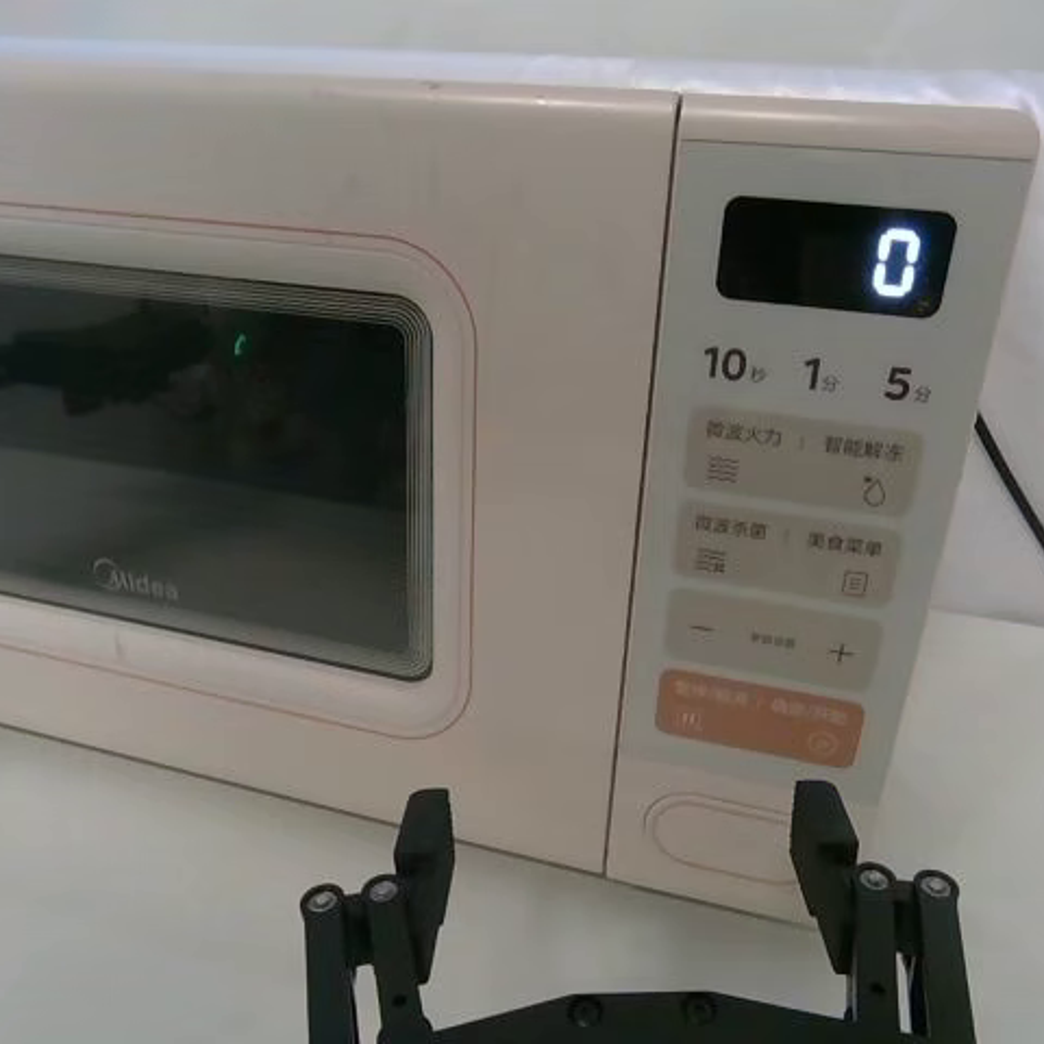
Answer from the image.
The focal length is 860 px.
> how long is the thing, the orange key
0.060 m
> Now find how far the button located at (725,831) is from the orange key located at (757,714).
0.045 m
